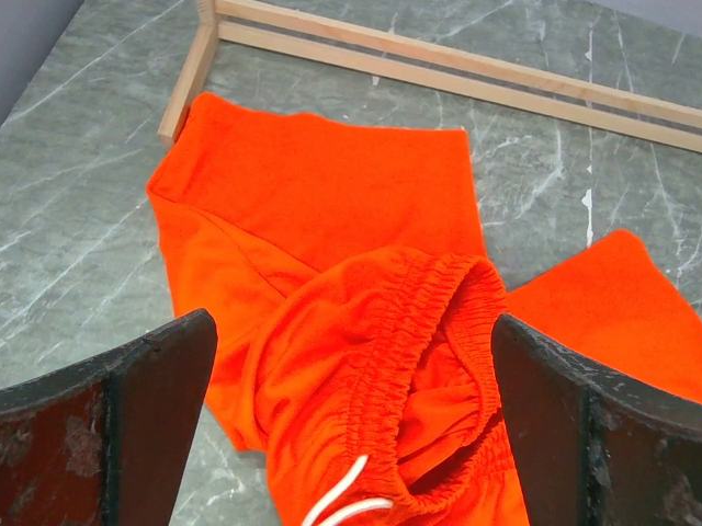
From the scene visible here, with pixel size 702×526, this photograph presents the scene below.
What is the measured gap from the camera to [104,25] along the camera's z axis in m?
0.437

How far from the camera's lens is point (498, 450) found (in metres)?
0.302

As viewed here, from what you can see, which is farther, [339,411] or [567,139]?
[567,139]

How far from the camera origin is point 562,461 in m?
0.092

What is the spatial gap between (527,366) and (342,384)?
0.197m

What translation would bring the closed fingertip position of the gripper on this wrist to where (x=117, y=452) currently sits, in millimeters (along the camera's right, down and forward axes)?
(-46, 19, -55)

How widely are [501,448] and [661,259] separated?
25.9 centimetres

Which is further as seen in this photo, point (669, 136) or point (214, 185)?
point (669, 136)

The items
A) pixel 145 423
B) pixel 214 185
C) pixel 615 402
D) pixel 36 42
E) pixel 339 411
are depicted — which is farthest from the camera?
pixel 36 42

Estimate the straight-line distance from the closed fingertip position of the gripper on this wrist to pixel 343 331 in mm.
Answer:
156

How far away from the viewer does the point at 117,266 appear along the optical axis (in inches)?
13.93

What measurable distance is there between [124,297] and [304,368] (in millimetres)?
149

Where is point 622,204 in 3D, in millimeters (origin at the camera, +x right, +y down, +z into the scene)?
(262, -57, 443)

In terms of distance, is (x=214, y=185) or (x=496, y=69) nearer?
(x=214, y=185)

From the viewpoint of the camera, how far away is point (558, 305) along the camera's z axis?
38.2cm

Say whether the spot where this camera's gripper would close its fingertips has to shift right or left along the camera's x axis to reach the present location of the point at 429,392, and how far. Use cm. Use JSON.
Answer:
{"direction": "right", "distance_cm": 4.5}

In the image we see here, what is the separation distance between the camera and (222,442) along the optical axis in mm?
318

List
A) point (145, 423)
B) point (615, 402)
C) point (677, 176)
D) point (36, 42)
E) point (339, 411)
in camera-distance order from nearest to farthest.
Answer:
point (615, 402) < point (145, 423) < point (339, 411) < point (36, 42) < point (677, 176)

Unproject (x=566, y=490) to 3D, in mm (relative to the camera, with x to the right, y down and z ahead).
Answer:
(43, 45, 91)

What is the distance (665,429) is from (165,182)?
14.78 inches

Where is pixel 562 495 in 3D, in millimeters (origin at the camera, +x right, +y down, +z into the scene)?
(43, 47, 92)

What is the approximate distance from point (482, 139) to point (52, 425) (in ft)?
1.428

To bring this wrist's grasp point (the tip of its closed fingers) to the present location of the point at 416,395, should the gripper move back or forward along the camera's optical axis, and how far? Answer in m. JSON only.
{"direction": "forward", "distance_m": 0.122}

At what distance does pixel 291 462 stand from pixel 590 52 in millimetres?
527

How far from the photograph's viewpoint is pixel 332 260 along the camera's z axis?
14.65 inches

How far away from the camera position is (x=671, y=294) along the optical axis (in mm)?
403

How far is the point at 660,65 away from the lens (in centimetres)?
52.9
